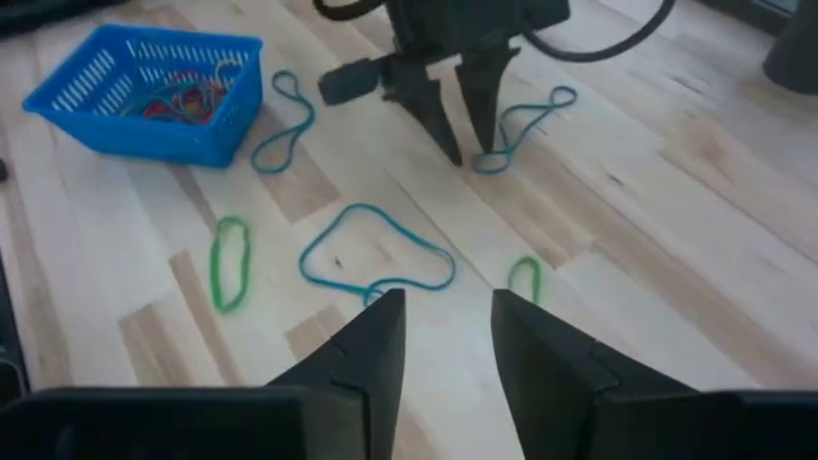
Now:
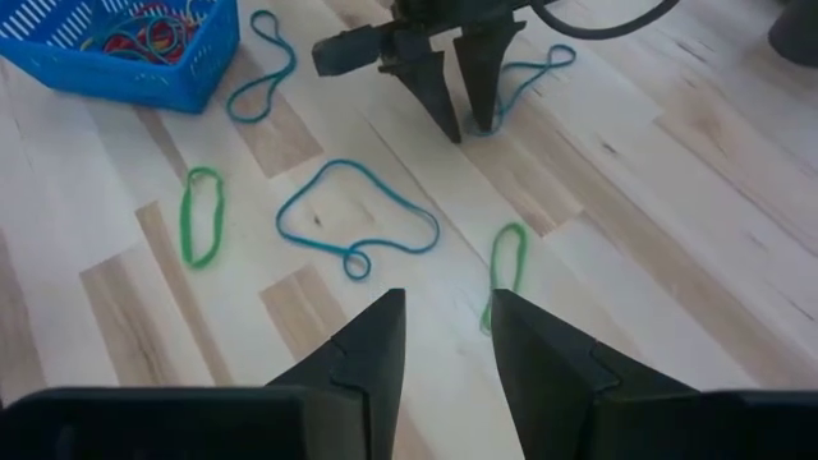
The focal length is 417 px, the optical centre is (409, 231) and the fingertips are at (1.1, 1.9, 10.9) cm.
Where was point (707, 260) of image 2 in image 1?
[719, 282]
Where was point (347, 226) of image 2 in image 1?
[366, 267]
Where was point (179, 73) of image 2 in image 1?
[209, 131]
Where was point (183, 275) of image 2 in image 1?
[213, 320]
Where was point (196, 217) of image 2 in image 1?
[224, 263]
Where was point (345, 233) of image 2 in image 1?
[365, 273]
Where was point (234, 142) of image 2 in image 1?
[259, 192]
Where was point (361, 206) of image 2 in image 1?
[379, 247]
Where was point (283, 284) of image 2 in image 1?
[306, 324]
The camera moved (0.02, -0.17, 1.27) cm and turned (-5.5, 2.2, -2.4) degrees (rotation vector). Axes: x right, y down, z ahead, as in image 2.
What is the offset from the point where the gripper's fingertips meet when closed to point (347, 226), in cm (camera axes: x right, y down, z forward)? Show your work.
In image 1: (366, 267)
Lens distortion: small
Corrected for the turn = (366, 267) rotated by (5.5, -2.2, 2.4) degrees = (349, 225)
Shift in x = 349 - 347 = 2 px, too small to triangulate
Depth by eye ≈ 28.5 cm
Right of the camera = (x - centre x) × depth / focal length = (347 - 409) × 28.5 / 417 = -4.2 cm
Down from the camera = (y - centre y) × depth / focal length = (226 - 231) × 28.5 / 417 = -0.3 cm
Offset = (right, down, depth) - fingertips = (-4.2, -0.3, 28.5) - (1.1, 1.9, 10.9) = (-5.3, -2.2, 17.6) cm
Between the fingers? no
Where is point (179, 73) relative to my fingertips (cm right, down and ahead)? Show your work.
In image 1: (209, 131)
Lens distortion: small
Corrected for the turn = (209, 131) rotated by (5.5, -2.2, 2.4) degrees = (188, 76)
Shift in x = 188 - 179 = 9 px, too small to triangulate
Depth by eye ≈ 27.4 cm
Right of the camera ≈ -15.3 cm
Down from the camera ≈ -10.6 cm
Offset = (right, down, depth) - fingertips = (-15.3, -10.6, 27.4) - (1.1, 1.9, 10.9) = (-16.4, -12.5, 16.5) cm
Between the fingers? no
